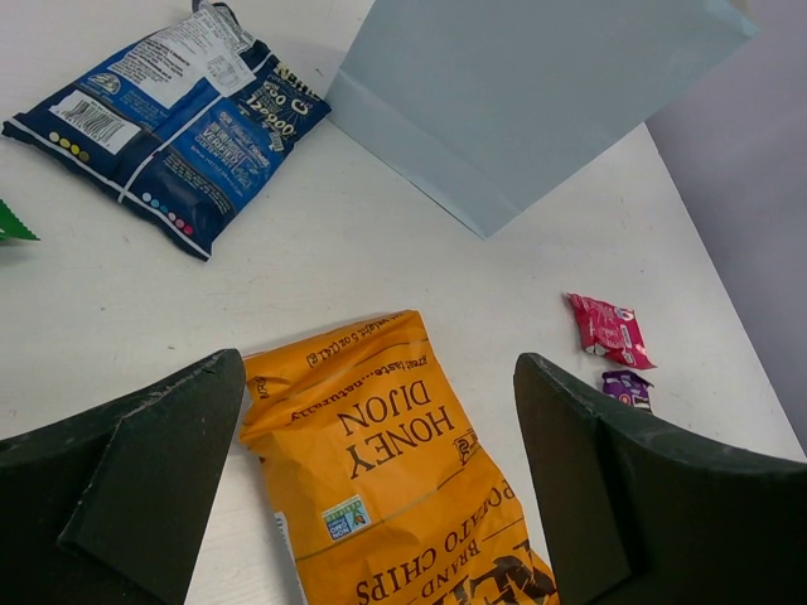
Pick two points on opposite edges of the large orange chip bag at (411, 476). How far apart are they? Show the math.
True size ≈ 14.7 cm
Opposite edges: (281, 530), (482, 448)
Apparent size = √((482 - 281)² + (530 - 448)²) = 217 px
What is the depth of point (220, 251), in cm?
36.3
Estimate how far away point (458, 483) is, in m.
0.32
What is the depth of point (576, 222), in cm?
60.1
